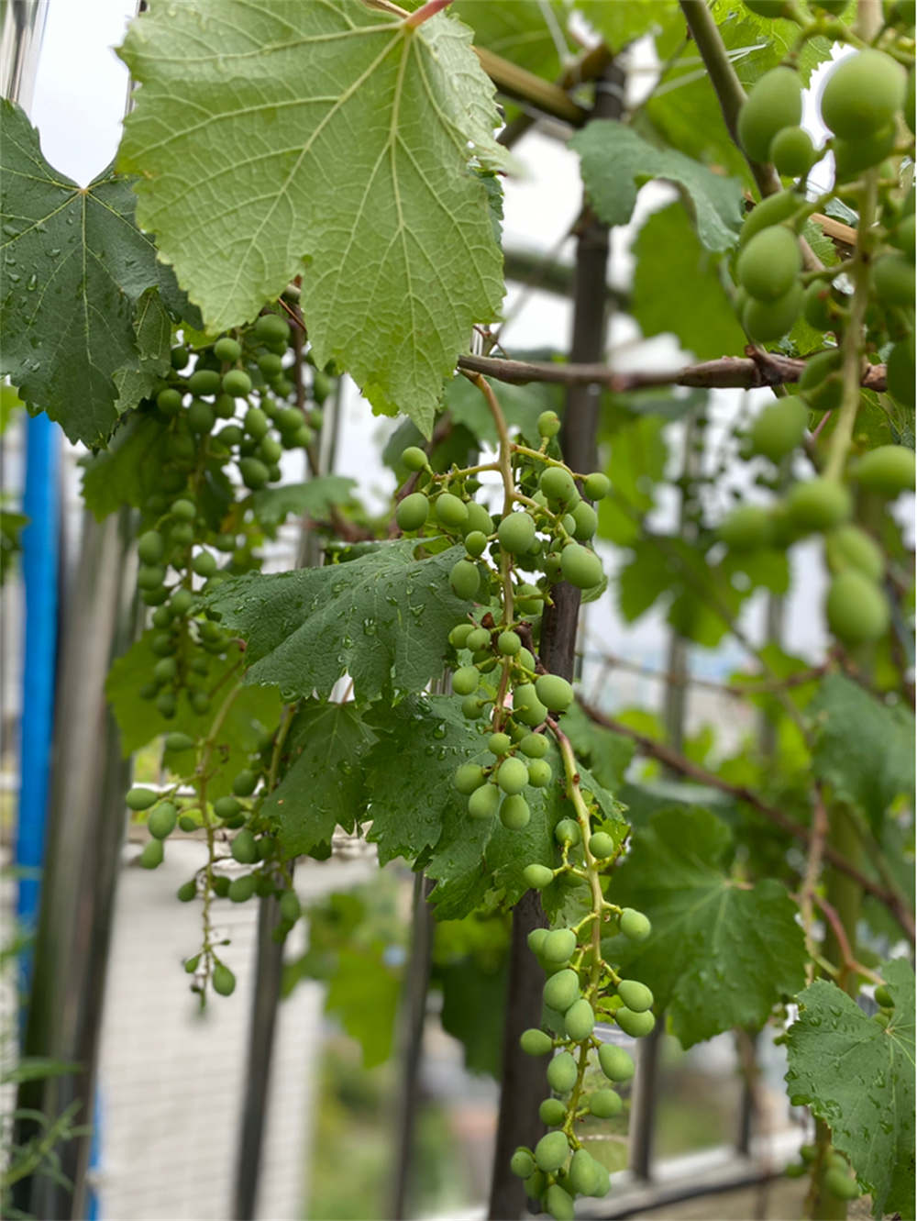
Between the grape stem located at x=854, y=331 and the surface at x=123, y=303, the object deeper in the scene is the surface at x=123, y=303.
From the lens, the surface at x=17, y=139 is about 34.4 centimeters away.
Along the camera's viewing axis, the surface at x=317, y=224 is 30.8 centimeters out.
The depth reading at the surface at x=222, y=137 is 30.1 centimeters.
